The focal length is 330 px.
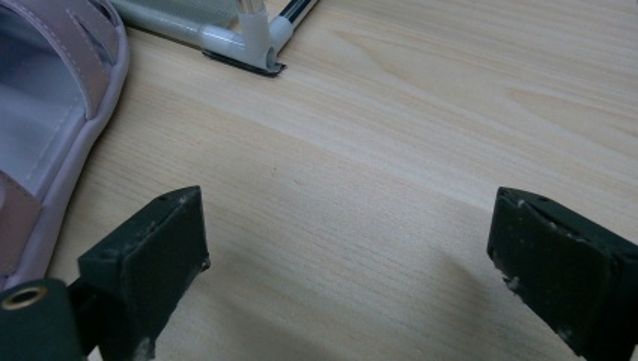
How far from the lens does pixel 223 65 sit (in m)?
0.153

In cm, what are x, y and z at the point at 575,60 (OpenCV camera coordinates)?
(12.8, -6.0, 16.1)

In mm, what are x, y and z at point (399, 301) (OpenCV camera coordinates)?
(26, 38, 102)

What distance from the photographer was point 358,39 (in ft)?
0.539

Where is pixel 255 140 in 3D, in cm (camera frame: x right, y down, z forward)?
(-2.5, -1.6, 13.1)

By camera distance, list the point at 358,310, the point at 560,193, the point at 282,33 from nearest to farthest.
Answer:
the point at 358,310
the point at 560,193
the point at 282,33

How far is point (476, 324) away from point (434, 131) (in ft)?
0.244

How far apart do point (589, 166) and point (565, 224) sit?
3.38 inches

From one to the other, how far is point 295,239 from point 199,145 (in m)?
0.055

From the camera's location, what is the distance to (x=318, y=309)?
0.100 meters

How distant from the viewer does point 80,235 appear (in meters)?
0.110

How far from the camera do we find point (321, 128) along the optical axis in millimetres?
135

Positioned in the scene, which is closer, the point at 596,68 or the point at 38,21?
the point at 38,21

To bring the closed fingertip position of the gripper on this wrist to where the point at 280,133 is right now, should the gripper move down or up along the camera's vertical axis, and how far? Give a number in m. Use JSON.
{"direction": "up", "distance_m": 0.028}

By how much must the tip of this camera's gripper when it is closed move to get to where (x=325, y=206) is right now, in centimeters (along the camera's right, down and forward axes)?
(-0.6, 0.1, 0.5)

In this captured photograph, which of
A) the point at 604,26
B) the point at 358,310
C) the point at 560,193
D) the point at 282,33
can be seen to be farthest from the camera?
the point at 604,26

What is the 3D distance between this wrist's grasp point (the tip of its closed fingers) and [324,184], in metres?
0.014

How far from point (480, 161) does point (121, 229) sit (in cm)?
12.4

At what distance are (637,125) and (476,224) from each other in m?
0.094

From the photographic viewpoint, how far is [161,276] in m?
0.068

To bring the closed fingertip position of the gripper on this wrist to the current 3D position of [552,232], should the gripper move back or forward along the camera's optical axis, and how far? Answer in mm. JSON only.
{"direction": "back", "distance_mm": 44}

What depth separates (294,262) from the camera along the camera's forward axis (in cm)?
10.7

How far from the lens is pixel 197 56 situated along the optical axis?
0.155 meters

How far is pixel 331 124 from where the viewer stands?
137mm

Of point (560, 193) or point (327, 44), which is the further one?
point (327, 44)

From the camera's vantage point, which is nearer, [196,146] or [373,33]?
[196,146]

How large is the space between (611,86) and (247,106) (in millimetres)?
169
